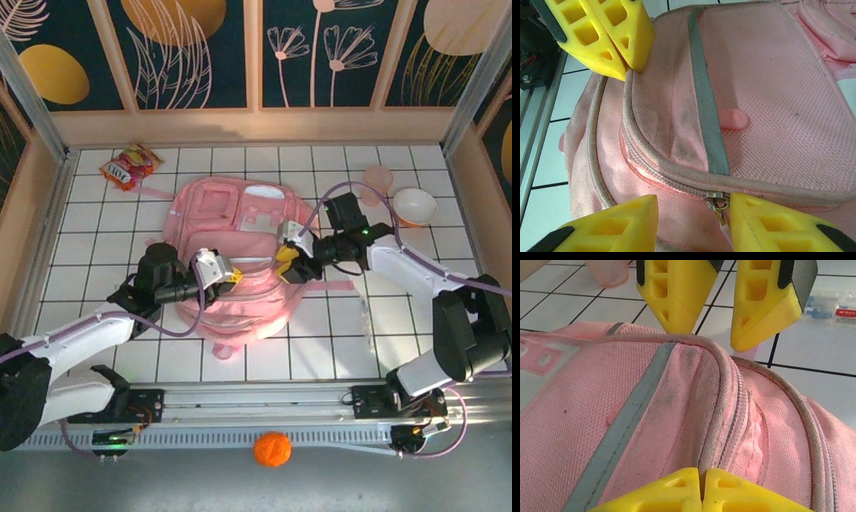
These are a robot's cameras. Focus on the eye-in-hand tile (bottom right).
**Question:** Can you tell how far the surface at (839, 316) is from the camera in centimeters?
**Answer:** ~33.7 centimetres

**Question:** Which is closer to the camera if you compare the surface at (804, 287) and the surface at (824, 385)?
**Answer:** the surface at (804, 287)

**Question:** Can you tell how far the surface at (814, 388) is from the camera in centimeters?
**Answer:** ~29.5 centimetres

